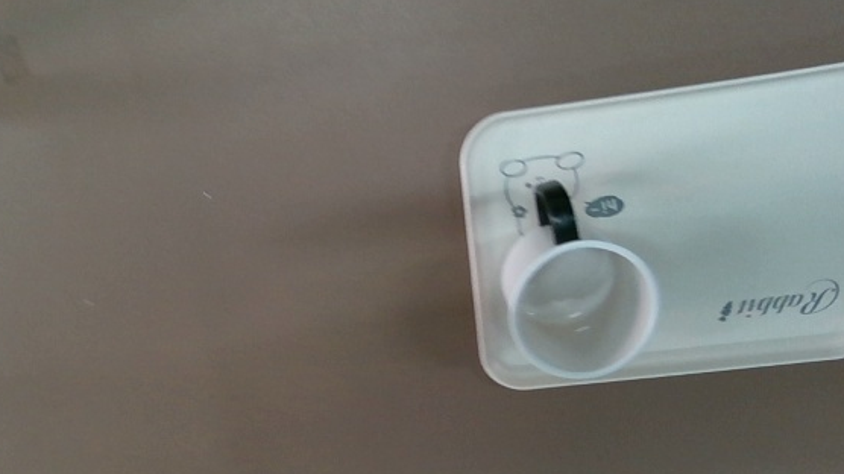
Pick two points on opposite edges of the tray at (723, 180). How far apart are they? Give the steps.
Actual size: about 21.8 cm
Edges: (654, 93), (682, 373)
Size in pixels = sqrt((682 - 654)^2 + (373 - 93)^2) = 281 px
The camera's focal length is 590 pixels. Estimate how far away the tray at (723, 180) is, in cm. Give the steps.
Depth = focal length * actual size / size in pixels = 590 * 21.8 / 281 = 45.8 cm
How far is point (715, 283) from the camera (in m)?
0.448
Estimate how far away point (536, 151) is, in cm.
42.7
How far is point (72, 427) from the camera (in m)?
0.539
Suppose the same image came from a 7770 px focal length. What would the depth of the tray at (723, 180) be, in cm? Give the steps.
Depth = focal length * actual size / size in pixels = 7770 * 21.8 / 281 = 602.8 cm
